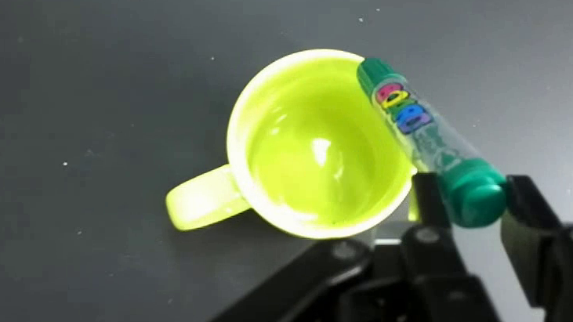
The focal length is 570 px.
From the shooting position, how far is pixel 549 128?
0.35 metres

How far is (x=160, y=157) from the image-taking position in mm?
350

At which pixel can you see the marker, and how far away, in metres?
(419, 119), 0.199 metres

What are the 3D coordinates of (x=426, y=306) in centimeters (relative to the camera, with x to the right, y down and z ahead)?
(2.3, 2.4, 9.4)

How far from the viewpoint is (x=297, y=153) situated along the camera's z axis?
0.34 metres

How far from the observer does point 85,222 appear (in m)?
0.34

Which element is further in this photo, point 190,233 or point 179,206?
point 190,233

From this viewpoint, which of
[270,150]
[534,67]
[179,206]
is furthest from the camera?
[534,67]

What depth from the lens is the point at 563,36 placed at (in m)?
0.36

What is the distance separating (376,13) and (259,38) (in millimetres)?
77

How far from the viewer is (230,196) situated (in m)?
0.26

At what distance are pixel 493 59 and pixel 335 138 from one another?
12.3 cm

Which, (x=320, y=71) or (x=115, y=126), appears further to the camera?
(x=115, y=126)

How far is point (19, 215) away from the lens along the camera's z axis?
0.35 metres

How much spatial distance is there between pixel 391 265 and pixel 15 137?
28.9cm

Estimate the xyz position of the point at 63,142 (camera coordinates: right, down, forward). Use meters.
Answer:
(-0.125, -0.011, 0.351)

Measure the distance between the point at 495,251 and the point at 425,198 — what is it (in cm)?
22.2

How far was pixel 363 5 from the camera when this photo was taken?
363mm
